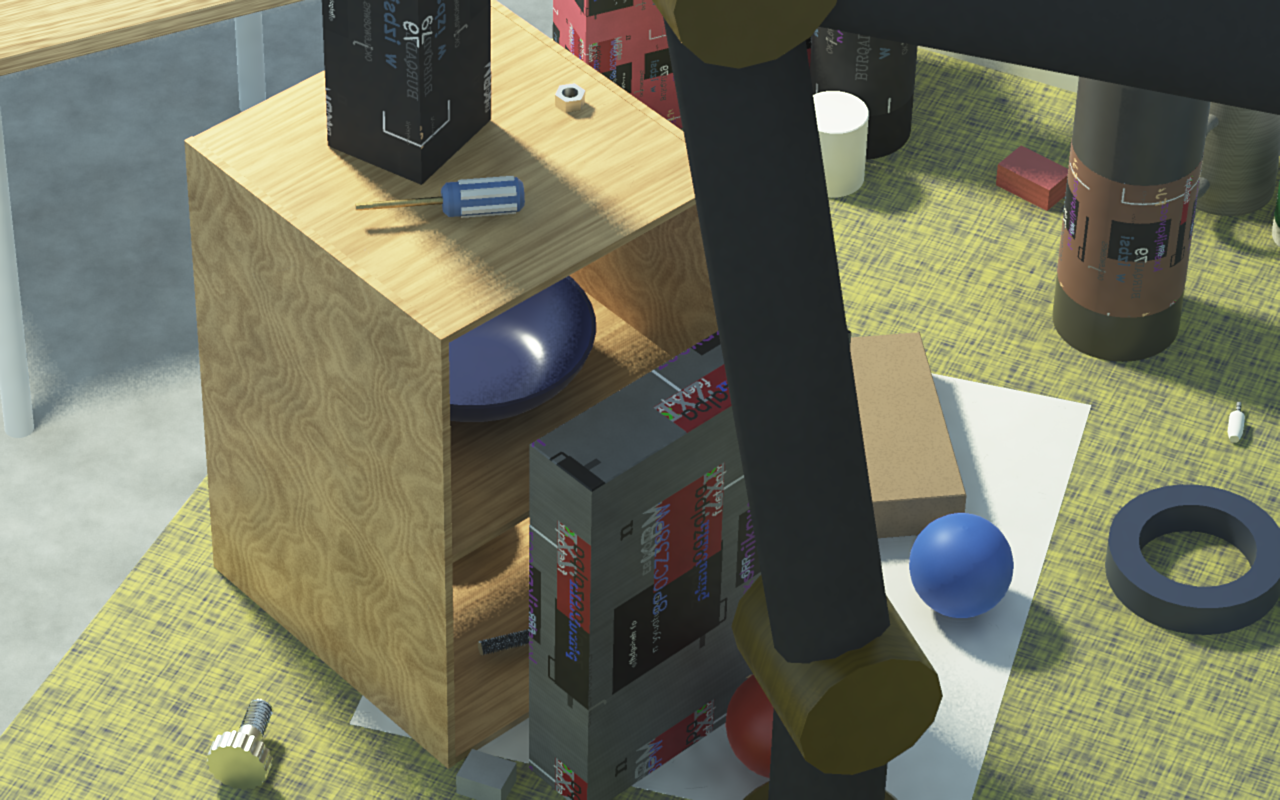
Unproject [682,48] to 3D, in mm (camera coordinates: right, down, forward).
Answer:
(21, -170, 2031)

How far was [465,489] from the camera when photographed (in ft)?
8.214

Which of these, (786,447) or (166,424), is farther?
(166,424)

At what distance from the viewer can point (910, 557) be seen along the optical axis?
2.667m

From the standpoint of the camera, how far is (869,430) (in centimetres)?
276.3

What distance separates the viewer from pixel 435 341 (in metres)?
2.348

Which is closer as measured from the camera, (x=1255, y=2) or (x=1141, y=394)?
(x=1255, y=2)

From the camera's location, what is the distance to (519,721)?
2605mm

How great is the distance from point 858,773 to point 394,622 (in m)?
0.315

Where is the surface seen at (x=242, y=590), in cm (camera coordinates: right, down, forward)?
(-25.5, 12.2, 268.7)

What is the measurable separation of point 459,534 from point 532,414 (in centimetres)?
11.4

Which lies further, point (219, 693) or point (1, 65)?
point (1, 65)

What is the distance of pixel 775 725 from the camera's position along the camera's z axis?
2.421m

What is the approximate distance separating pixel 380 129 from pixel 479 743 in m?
0.403

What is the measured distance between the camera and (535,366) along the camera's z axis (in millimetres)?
2580

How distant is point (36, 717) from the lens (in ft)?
8.540

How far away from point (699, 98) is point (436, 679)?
1.962ft
